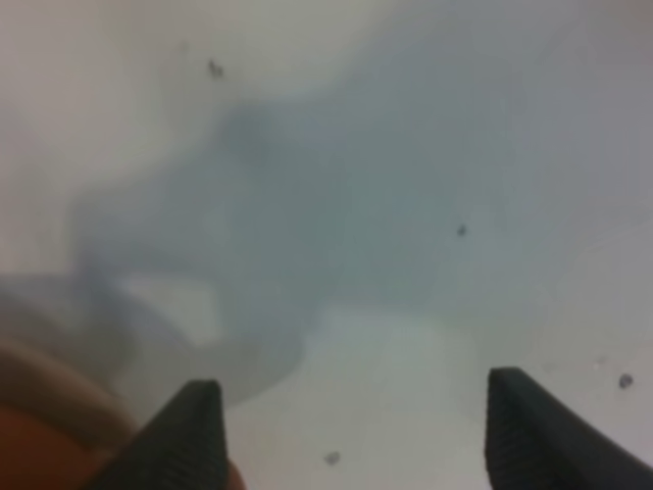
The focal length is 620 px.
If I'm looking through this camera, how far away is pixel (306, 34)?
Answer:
Approx. 150 millimetres
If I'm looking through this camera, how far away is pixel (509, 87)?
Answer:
Approx. 162 millimetres
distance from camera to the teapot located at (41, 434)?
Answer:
Approx. 154 millimetres
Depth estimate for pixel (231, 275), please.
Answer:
Approx. 159 millimetres
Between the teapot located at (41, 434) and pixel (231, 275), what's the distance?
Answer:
Approx. 60 millimetres
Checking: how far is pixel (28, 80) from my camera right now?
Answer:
Approx. 139 millimetres
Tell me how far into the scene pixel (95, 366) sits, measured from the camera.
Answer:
Approx. 157 millimetres
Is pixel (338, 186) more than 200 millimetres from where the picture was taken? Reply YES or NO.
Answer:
NO
